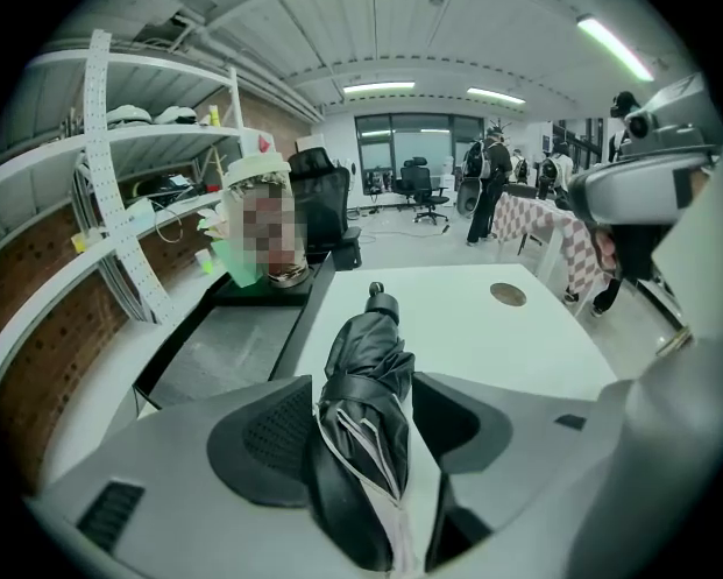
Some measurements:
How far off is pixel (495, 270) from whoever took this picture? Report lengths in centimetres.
About 27.4 centimetres.
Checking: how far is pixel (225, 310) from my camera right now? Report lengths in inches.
About 10.1 inches.
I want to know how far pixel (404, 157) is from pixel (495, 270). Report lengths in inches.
About 194.1 inches.
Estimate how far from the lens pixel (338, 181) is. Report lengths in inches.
About 41.9 inches.
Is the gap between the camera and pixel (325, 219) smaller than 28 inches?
No.
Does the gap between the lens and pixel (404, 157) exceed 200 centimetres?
Yes.
